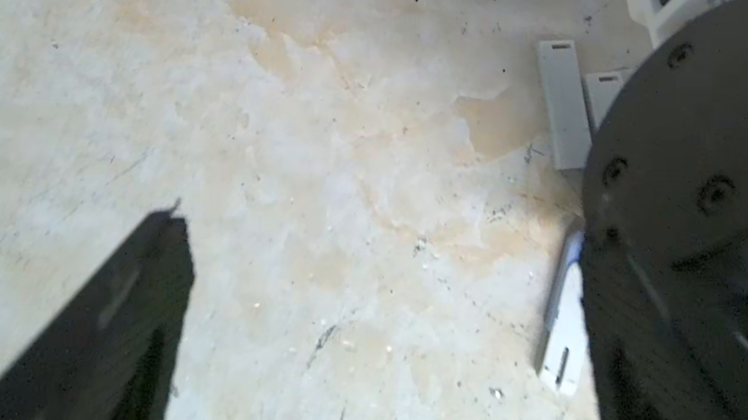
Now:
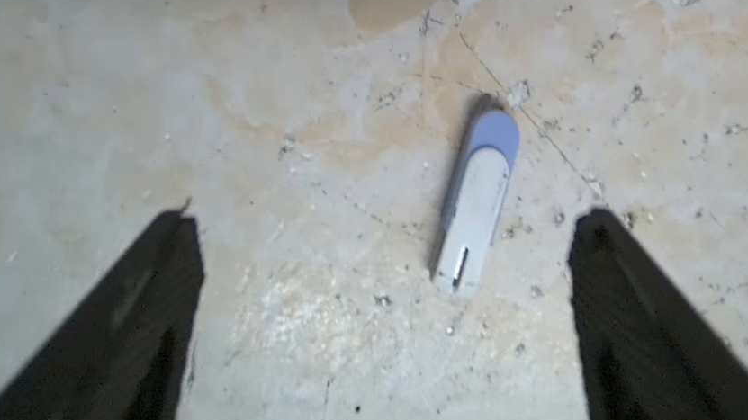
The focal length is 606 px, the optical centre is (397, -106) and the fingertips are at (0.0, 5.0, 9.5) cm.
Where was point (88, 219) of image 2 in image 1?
[267, 291]
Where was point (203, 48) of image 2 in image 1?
[359, 158]
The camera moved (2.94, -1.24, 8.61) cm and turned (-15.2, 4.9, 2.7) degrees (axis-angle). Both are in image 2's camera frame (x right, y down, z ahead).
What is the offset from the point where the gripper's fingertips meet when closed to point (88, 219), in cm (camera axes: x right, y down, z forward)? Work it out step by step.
In image 1: (267, 291)
Lens distortion: small
Without the rotation = (267, 291) rotated by (15.2, -4.9, -2.7) degrees = (245, 102)
Shift in x = 245 - 88 = 157 px
Pixels from centre = 245 - 397 = -152 px
Depth = (focal length * move right - pixels from centre * move ahead) / shift = (606 * 2.94 - (-152) * 8.61) / 157 = (1781.64 - (-1308.72)) / 157 = 3090.36 / 157 = 19.7 cm
Right of the camera: about -10.0 cm
Down from the camera: about 9.9 cm
Offset = (right, down, depth) - fingertips = (-10.0, 9.9, 19.7) - (0.0, 5.0, 9.5) = (-10.0, 4.9, 10.2) cm
Would the fingertips close on that exact spot? no
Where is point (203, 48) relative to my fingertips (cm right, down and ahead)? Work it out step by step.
In image 1: (359, 158)
Lens distortion: small
Without the rotation = (359, 158) rotated by (15.2, -4.9, -2.7) degrees = (319, -13)
Shift in x = 319 - 203 = 116 px
Pixels from centre = 319 - 397 = -78 px
Depth = (focal length * move right - pixels from centre * move ahead) / shift = (606 * 2.94 - (-78) * 8.61) / 116 = (1781.64 - (-671.58)) / 116 = 2453.22 / 116 = 21.1 cm
Right of the camera: about -6.7 cm
Down from the camera: about 5.0 cm
Offset = (right, down, depth) - fingertips = (-6.7, 5.0, 21.1) - (0.0, 5.0, 9.5) = (-6.7, 0.0, 11.6) cm
Would the fingertips close on that exact spot? no
